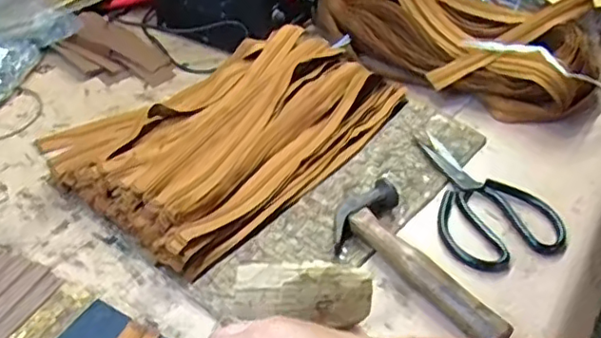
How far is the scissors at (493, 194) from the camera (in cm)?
66.9
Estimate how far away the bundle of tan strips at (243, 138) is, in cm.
72.7
